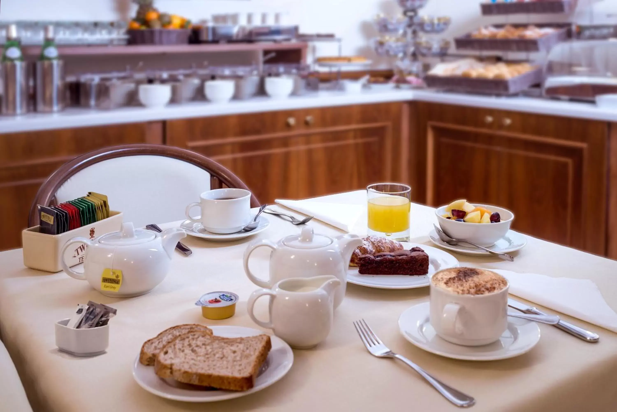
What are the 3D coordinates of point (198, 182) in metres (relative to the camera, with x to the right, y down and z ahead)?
(-0.27, -0.06, 1.61)

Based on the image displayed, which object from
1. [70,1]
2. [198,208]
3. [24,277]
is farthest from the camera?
[70,1]

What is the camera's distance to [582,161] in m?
2.61

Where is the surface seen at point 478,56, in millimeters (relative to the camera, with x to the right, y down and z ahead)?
(935, -822, 3557)

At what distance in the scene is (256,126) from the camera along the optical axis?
2871mm

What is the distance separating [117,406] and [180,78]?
239 centimetres

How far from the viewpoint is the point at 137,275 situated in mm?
927

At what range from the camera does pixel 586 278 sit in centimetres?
102

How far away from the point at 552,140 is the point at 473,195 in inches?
21.1

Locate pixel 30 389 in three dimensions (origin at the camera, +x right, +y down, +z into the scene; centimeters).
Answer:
(-34, 22, 78)

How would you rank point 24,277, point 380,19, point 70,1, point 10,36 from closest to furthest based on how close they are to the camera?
point 24,277
point 10,36
point 70,1
point 380,19

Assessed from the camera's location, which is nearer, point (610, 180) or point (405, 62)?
point (610, 180)

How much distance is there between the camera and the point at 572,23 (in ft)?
10.1

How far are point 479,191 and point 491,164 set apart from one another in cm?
16

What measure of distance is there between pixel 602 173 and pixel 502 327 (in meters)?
2.01

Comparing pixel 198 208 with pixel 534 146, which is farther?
pixel 534 146

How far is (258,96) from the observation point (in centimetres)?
312

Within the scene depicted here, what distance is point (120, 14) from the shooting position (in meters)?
3.04

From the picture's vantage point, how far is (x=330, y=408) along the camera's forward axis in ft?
2.15

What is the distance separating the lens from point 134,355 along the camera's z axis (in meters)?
0.77

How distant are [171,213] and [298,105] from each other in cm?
148

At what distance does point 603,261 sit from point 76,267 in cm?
89

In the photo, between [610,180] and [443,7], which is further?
[443,7]
